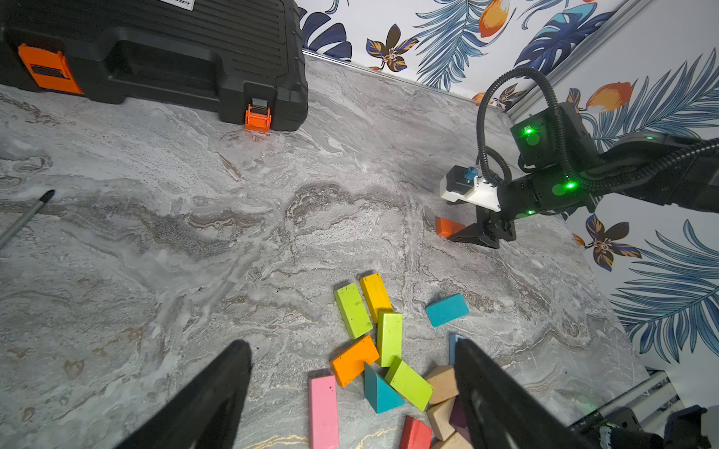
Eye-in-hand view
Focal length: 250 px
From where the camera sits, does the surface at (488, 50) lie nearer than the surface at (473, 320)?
No
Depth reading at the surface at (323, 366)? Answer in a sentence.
Along the camera's viewing axis, the surface at (323, 366) is 0.305 m out.
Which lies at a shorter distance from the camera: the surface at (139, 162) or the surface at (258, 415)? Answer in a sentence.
Comparing the surface at (139, 162) with the surface at (258, 415), the nearer to the camera is the surface at (258, 415).
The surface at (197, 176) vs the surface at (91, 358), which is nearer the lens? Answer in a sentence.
Between the surface at (197, 176) and the surface at (91, 358), the lens is nearest to the surface at (91, 358).
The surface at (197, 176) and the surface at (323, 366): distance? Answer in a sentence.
The surface at (323, 366) lies at a distance from the surface at (197, 176) of about 0.285 m.
